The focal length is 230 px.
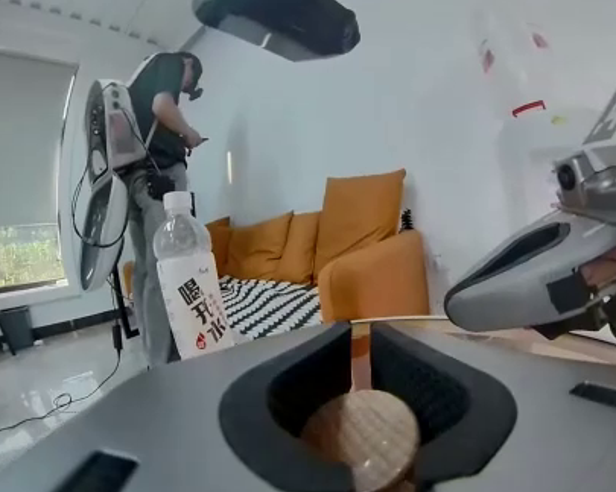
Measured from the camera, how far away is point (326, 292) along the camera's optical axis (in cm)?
42.6

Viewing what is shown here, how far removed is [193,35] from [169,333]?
295.7 centimetres

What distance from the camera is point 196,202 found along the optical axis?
6.493ft

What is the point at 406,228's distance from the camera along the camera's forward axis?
3.157 feet

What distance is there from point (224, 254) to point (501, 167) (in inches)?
60.32

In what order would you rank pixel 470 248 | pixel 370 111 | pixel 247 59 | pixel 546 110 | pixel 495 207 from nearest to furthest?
pixel 546 110 < pixel 495 207 < pixel 470 248 < pixel 370 111 < pixel 247 59

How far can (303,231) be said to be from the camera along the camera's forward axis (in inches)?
42.77

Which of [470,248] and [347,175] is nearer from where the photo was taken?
[470,248]

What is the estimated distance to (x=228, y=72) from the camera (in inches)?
62.67

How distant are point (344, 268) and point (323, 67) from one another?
125.5 centimetres

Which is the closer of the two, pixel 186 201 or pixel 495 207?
pixel 186 201

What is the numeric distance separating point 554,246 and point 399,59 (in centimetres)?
121.6

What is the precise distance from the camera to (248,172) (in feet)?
5.018

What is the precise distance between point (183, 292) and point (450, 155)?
100.3 cm

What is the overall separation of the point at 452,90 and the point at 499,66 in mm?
290

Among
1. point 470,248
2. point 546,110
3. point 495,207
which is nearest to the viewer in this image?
point 546,110

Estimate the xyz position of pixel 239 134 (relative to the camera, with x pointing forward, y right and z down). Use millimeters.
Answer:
(1556, -519, -788)

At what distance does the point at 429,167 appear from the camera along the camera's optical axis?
0.857 meters

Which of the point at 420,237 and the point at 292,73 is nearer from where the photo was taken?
the point at 420,237

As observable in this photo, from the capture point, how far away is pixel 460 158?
77.1cm

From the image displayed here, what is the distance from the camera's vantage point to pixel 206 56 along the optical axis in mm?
1806

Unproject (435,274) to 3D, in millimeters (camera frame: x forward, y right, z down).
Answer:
(909, 552, 136)

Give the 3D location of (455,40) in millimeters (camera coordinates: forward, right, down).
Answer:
(660, 635, -949)
